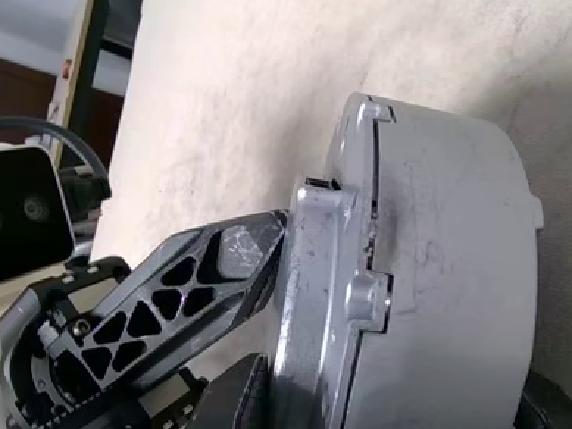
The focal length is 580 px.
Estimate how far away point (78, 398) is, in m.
0.150
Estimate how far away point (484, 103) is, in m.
0.139
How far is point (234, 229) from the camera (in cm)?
12.3
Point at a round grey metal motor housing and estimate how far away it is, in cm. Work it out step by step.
Position in the image: (438, 363)
Edge pixels: (282, 328), (533, 346)
Size in pixels = √((533 − 282)² + (346 − 328)²) = 252 px
Actual size ≈ 3.4 cm
Depth = focal length × actual size / size in pixels = 580 × 3.4 / 252 = 7.8 cm
